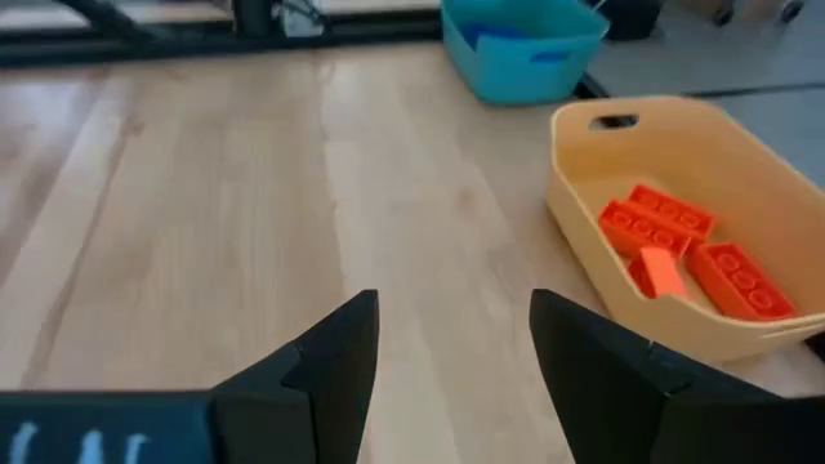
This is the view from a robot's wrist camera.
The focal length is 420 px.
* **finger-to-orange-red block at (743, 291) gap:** 27.0 centimetres
